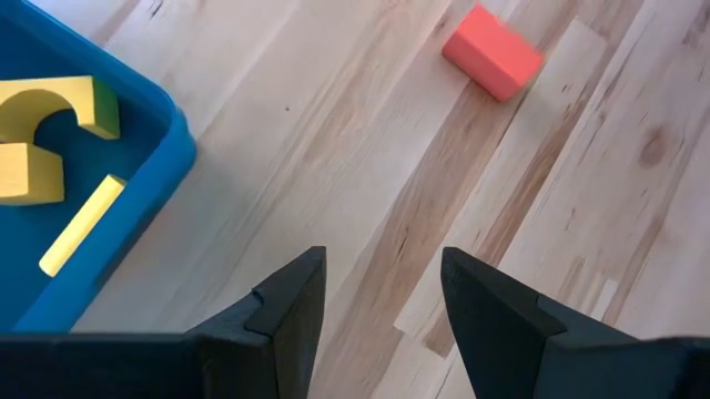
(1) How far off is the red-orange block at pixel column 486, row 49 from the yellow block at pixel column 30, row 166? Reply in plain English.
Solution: The real-world distance between the yellow block at pixel column 30, row 166 and the red-orange block at pixel column 486, row 49 is approximately 11.2 inches.
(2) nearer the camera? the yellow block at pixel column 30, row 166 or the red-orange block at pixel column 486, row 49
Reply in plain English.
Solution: In this photo, of the yellow block at pixel column 30, row 166 and the red-orange block at pixel column 486, row 49, the one closer to the camera is the yellow block.
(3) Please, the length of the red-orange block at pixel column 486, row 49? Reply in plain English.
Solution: At full length, the red-orange block at pixel column 486, row 49 measures close to 2.3 inches.
